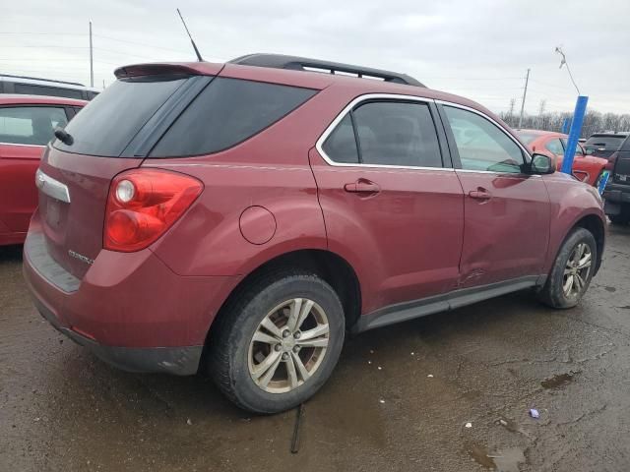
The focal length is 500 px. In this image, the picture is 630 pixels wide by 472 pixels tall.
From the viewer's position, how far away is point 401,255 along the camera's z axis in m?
2.90

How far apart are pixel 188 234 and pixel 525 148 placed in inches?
110

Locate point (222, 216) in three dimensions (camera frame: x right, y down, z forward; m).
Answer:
(-0.40, -0.08, 2.17)

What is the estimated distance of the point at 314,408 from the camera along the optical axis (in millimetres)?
2703

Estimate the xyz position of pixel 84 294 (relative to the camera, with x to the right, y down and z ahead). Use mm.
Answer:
(-972, 247, 2125)

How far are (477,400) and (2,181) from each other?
4197 millimetres

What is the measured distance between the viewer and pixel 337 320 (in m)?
2.70

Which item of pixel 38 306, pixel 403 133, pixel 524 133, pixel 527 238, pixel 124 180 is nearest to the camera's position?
pixel 124 180

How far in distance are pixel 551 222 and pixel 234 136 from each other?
274 cm

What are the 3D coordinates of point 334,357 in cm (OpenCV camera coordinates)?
(10, 66, 275)

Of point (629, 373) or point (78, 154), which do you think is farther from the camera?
point (629, 373)

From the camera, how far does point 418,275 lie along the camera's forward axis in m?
3.05

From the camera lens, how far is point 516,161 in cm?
371

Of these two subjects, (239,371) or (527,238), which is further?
(527,238)

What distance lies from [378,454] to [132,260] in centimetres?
142

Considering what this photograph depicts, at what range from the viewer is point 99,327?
2111mm

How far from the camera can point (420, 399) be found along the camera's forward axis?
9.37 feet

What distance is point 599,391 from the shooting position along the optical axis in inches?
121

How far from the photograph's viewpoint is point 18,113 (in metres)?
4.68

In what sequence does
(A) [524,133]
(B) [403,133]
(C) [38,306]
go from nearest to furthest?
(C) [38,306]
(B) [403,133]
(A) [524,133]

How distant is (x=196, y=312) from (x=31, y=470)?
3.06 ft

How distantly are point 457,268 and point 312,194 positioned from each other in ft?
4.26

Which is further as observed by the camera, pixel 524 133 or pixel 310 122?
pixel 524 133
